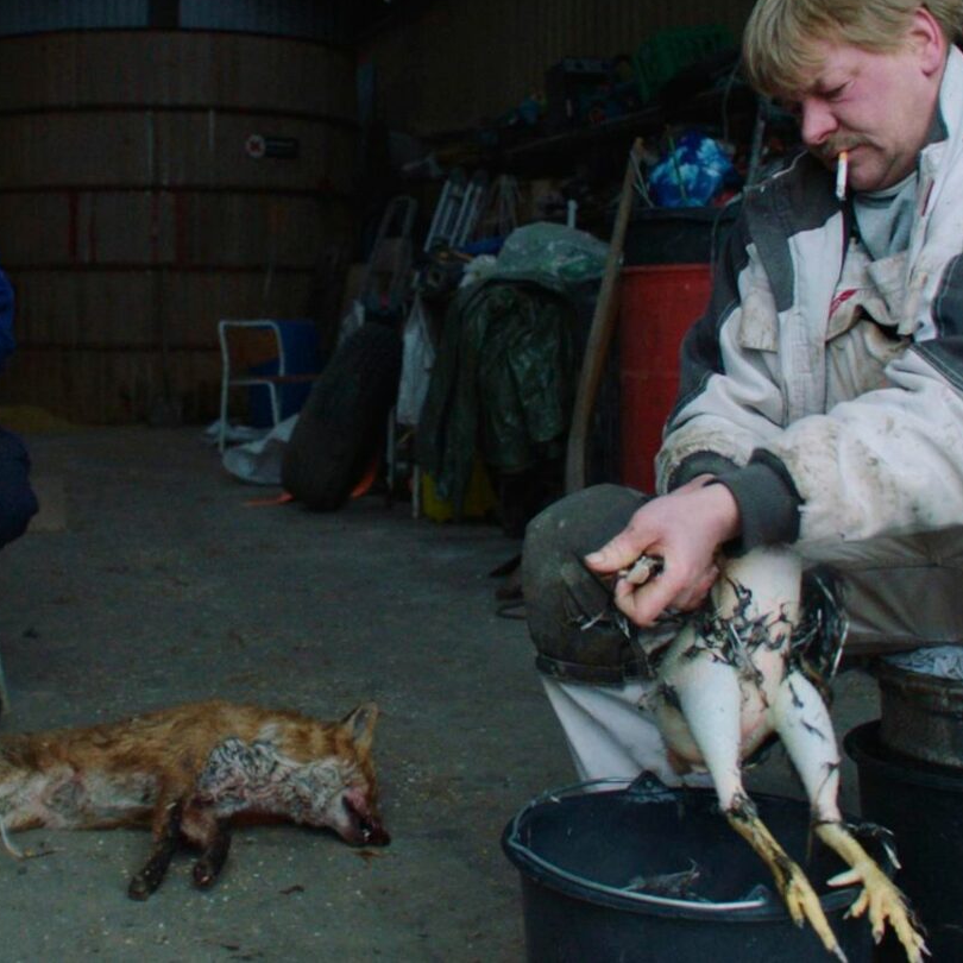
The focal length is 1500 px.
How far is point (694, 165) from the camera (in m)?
4.688
